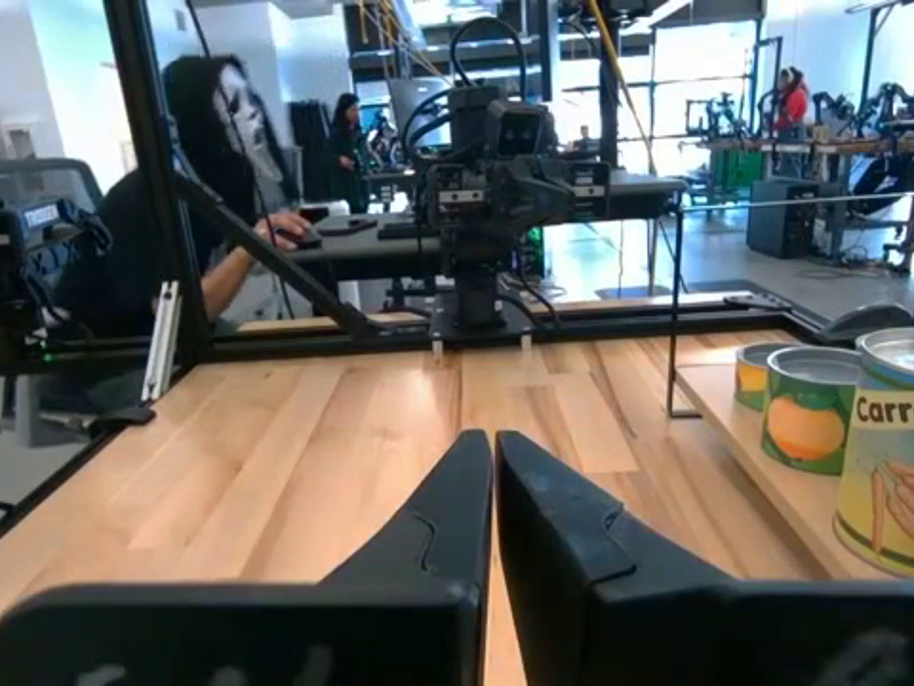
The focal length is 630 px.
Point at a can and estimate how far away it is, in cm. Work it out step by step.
Position in the image: (814, 372)
Edges: (798, 468), (815, 347)
Size in pixels = √((815 - 798)² + (468 - 347)²) = 122 px
Actual size ≈ 7.7 cm
Depth = focal length · actual size / size in pixels = 630 · 7.7 / 122 = 39.8 cm
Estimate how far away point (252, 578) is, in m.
0.389
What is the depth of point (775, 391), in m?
0.380
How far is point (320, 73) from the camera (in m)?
3.887
